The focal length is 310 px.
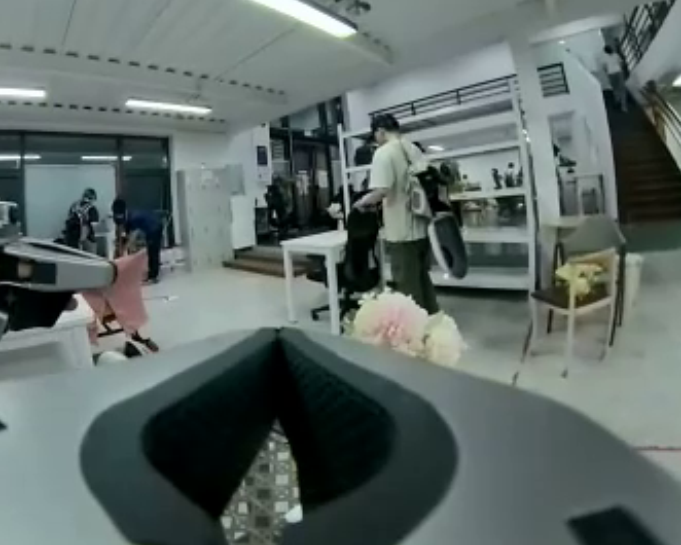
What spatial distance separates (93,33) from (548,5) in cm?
433.4

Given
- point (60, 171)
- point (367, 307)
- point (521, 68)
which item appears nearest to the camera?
point (367, 307)

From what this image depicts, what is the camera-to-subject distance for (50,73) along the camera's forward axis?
1856 millimetres

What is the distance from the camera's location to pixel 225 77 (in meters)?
3.310

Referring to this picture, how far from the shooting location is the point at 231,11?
194.3 centimetres

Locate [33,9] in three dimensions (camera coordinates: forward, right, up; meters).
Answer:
(1.094, -2.384, 1.915)

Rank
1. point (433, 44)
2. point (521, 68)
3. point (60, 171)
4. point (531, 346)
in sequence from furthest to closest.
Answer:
1. point (60, 171)
2. point (433, 44)
3. point (521, 68)
4. point (531, 346)

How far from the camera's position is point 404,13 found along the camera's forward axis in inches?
94.01

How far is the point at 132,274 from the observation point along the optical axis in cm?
189.2

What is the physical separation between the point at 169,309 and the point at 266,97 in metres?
3.277

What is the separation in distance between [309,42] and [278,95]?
1.536m

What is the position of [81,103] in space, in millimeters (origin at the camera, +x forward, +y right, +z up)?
(3148, -3865, 2323)

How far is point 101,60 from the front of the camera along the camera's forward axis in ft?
7.183

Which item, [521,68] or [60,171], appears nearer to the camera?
[521,68]

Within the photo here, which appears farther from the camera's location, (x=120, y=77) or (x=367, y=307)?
(x=120, y=77)

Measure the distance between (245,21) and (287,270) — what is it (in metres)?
2.396

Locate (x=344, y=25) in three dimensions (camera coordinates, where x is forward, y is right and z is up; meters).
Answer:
(1.966, 0.111, 1.917)

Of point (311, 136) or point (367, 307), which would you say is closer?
point (367, 307)

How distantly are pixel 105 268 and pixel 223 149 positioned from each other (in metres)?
5.507

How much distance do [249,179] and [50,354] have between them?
464.0 centimetres

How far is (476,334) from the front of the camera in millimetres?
2400

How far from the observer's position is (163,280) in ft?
14.698

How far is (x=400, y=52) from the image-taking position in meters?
3.249
